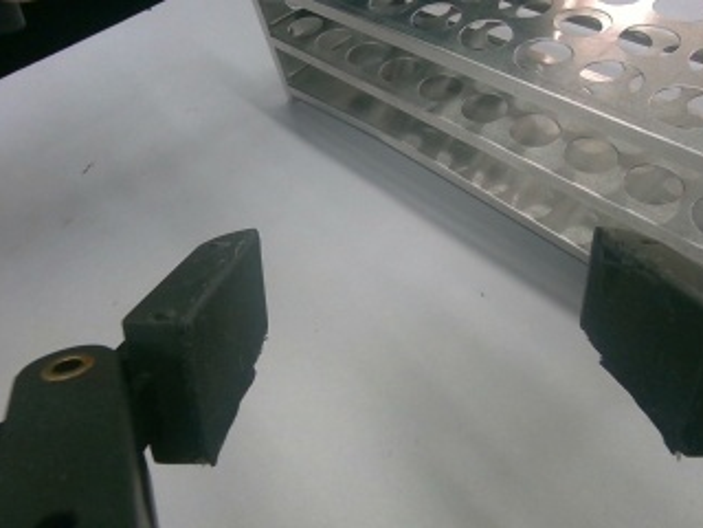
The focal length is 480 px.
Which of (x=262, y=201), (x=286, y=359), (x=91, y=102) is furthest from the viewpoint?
(x=91, y=102)

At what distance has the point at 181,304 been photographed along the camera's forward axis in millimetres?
76

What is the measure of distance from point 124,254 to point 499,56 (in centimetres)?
18.7

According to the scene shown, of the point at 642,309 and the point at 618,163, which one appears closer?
the point at 642,309

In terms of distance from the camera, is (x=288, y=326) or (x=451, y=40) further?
(x=288, y=326)

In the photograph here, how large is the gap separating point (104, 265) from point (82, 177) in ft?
0.24

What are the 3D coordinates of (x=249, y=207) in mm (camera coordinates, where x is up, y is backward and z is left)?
(28, -240, 49)

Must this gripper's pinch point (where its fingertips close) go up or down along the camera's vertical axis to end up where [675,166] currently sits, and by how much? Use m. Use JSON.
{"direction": "up", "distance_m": 0.036}

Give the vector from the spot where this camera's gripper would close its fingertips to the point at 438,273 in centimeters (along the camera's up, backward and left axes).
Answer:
(0.2, -8.5, -1.8)

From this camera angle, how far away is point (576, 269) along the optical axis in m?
0.18

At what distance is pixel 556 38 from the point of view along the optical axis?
152 millimetres

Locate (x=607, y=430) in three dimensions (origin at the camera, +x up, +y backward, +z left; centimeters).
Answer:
(-5.4, -14.8, -8.3)

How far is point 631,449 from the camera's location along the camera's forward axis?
0.14 metres

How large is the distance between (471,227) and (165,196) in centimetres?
15.6

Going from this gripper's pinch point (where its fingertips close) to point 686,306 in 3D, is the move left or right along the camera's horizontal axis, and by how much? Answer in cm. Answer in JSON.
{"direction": "right", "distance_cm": 3.5}

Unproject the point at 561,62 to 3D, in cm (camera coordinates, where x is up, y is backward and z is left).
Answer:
(6.4, -14.6, -6.7)

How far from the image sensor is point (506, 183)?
18.9 centimetres

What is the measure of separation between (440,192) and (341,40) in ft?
0.27

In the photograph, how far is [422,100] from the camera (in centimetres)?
19.7

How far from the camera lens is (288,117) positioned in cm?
27.8

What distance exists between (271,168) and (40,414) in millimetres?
204

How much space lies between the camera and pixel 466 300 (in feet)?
0.61

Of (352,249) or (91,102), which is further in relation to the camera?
(91,102)

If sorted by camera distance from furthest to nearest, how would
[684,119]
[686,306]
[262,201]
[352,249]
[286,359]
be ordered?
[262,201], [352,249], [286,359], [684,119], [686,306]

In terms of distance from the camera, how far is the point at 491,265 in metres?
0.19

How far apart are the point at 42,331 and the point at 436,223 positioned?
0.18 meters

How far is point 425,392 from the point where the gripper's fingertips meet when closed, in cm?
6.9
